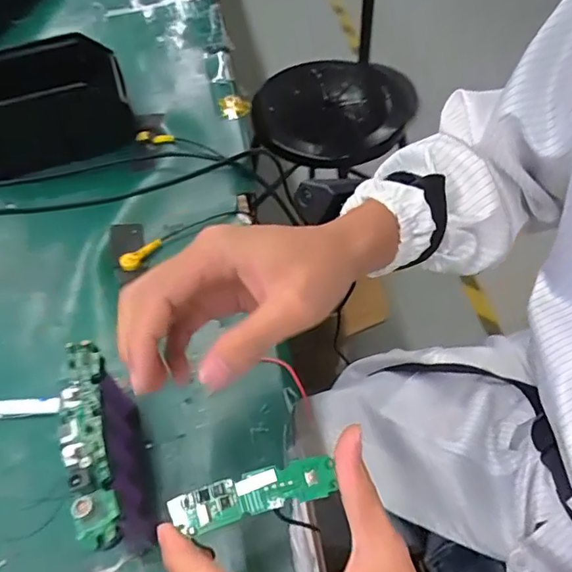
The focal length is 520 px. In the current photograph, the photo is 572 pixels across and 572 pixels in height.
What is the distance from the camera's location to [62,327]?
42.0cm

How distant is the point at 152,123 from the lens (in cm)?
54.2

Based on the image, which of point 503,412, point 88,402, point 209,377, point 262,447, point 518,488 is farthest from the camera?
point 503,412

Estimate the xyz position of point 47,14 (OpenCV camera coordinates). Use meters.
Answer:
(-0.325, -0.369, 0.715)

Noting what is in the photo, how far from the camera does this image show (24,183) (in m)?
0.512

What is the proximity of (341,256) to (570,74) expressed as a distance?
0.666 ft

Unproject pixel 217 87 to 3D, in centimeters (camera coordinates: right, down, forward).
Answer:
(-7.7, -22.2, 58.6)

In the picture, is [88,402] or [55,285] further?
[55,285]

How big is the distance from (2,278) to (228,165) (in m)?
0.226

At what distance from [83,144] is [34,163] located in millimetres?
52

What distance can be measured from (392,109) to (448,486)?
86.9 centimetres

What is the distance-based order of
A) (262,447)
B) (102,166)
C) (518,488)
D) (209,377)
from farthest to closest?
1. (102,166)
2. (518,488)
3. (262,447)
4. (209,377)

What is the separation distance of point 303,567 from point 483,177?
28.0cm

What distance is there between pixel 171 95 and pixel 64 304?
0.280 m

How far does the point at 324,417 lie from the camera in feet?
1.533

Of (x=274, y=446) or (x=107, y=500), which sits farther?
(x=274, y=446)

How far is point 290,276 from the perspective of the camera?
10.12 inches

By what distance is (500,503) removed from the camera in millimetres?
430

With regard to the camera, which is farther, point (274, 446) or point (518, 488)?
point (518, 488)

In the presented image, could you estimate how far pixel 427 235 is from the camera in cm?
32.8

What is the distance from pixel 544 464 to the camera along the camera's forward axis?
1.349 feet

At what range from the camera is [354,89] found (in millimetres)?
1112

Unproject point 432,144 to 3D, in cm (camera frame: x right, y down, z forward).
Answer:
(10.1, -9.8, 35.9)
